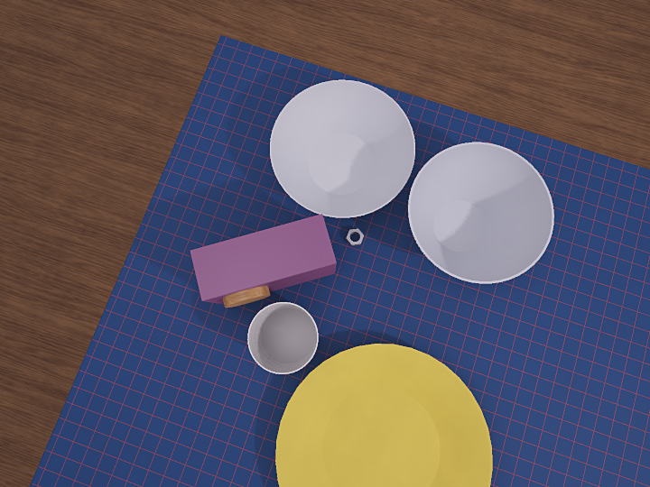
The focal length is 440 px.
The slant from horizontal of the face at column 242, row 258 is 0°.
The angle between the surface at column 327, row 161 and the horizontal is 0°.
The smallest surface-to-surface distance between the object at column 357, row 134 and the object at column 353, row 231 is 2.7 cm.
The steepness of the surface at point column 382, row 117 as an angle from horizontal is 53°.
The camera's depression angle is 80°.
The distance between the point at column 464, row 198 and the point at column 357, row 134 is 13.2 cm.
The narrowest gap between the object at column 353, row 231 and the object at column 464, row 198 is 5.5 cm.
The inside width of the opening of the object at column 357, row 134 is 13.6 cm.
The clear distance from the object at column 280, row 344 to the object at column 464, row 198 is 11.3 cm.
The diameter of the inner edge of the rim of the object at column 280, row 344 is 5.9 cm.
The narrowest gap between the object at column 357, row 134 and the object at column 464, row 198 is 0.8 cm.
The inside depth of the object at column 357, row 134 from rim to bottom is 4.5 cm.
